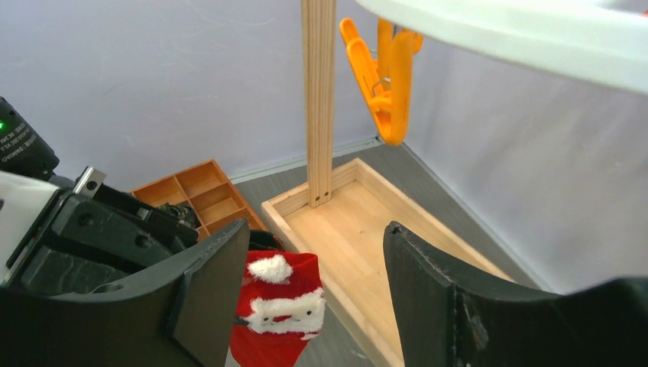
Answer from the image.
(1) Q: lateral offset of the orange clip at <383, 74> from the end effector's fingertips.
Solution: 3.5 centimetres right
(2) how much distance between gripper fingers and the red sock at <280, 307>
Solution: 8.7 centimetres
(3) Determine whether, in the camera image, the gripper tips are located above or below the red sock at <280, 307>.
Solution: above
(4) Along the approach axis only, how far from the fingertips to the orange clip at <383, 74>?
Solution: 6.8 centimetres
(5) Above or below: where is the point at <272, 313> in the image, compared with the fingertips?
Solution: below
